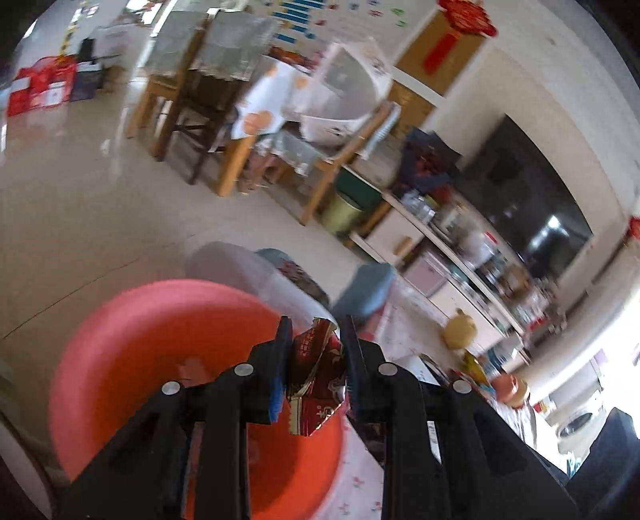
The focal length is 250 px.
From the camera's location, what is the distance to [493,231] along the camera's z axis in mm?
1375

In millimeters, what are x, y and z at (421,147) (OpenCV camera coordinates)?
(635, -689, 1273)

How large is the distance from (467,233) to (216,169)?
1.613 meters

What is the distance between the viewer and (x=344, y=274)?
4.398 feet

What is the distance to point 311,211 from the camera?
1437 mm

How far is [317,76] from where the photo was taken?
84.9 cm

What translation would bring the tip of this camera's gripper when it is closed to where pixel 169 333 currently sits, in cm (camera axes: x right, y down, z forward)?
(-13.8, 3.3, 6.4)

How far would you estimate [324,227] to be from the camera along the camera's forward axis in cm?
162.6

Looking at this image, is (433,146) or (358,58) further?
(433,146)

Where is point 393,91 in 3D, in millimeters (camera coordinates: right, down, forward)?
(524, -1160, 1322)

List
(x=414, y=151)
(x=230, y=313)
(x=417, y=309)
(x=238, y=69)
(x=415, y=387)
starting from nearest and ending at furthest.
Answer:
1. (x=415, y=387)
2. (x=230, y=313)
3. (x=417, y=309)
4. (x=238, y=69)
5. (x=414, y=151)

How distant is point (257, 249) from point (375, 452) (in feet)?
3.242

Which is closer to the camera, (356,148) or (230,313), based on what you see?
(230,313)

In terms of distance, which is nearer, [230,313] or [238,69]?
[230,313]

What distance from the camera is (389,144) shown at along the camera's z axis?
137.7cm

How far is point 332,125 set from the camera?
104.5 cm

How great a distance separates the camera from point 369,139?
117.9cm

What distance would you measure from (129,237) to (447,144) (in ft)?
5.978

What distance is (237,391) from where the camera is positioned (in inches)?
2.55

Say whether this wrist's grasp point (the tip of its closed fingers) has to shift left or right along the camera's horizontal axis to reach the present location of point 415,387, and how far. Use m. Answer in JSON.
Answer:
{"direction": "right", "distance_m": 0.032}

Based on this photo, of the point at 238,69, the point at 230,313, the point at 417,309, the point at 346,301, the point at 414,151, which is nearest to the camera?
the point at 230,313

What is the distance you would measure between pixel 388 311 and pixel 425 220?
3.534ft

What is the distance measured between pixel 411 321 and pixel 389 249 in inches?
41.60

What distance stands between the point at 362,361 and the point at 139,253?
898 mm

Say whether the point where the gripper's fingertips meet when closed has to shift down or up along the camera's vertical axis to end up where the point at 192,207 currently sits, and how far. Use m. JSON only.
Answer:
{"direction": "up", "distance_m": 0.292}

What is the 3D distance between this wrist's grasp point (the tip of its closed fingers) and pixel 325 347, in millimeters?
31

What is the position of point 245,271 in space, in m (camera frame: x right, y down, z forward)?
(-0.087, 0.012, 0.292)
